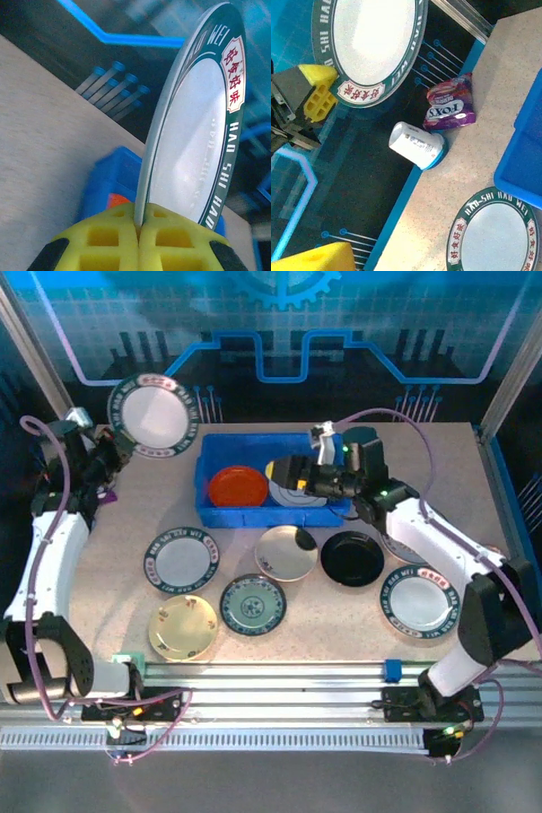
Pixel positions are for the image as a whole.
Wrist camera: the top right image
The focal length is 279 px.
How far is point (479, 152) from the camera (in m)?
0.543
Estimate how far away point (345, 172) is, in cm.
67.4
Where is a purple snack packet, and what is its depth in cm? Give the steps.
Pixel: (450, 110)
Opposite edges: (429, 104), (472, 99)
Span in pixels = √((472 - 429)² + (104 - 99)²) = 43 px
Physical span ≈ 10.0 cm
Depth = focal length · physical span / span in pixels = 279 · 10.0 / 43 = 64.9 cm
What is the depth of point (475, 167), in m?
0.533
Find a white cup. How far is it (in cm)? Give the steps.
Pixel: (416, 145)
Opposite edges: (394, 126), (441, 159)
Span in pixels = √((441 - 394)² + (159 - 126)²) = 57 px
Physical span ≈ 12.7 cm
Depth = focal length · physical span / span in pixels = 279 · 12.7 / 57 = 62.2 cm
